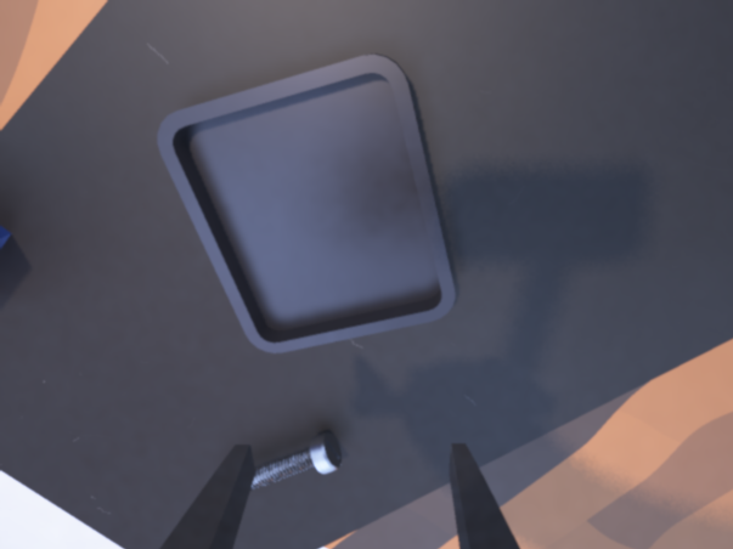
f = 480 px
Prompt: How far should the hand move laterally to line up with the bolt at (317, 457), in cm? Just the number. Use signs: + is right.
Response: -2.4

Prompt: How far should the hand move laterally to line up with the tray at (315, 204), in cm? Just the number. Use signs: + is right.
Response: -1.9

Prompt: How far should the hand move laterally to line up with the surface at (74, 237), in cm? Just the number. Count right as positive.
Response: -12.1

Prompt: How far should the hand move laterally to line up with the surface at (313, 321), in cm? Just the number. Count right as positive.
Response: -2.4

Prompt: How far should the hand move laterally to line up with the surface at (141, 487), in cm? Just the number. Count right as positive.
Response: -12.9

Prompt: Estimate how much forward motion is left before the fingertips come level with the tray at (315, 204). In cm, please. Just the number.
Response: 9.0

